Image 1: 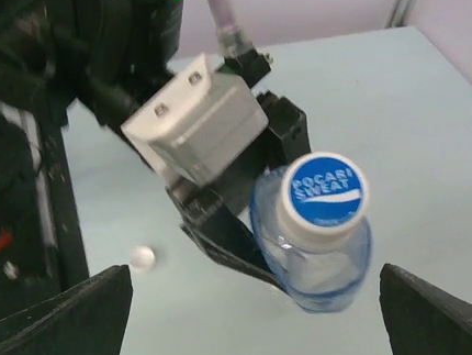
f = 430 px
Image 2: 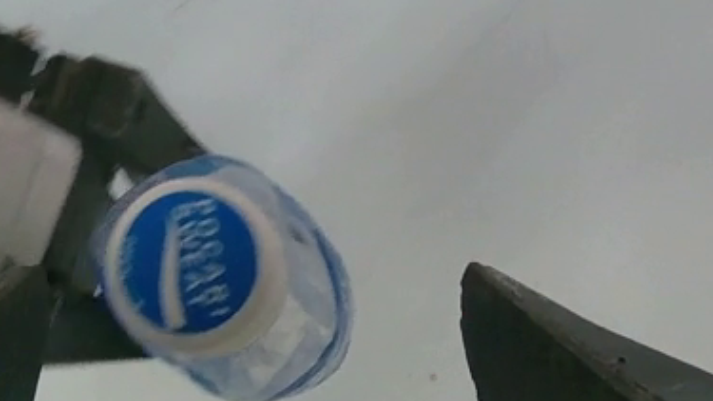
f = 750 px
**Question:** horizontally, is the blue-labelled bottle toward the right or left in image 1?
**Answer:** right

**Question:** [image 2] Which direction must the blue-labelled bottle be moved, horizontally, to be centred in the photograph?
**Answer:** right

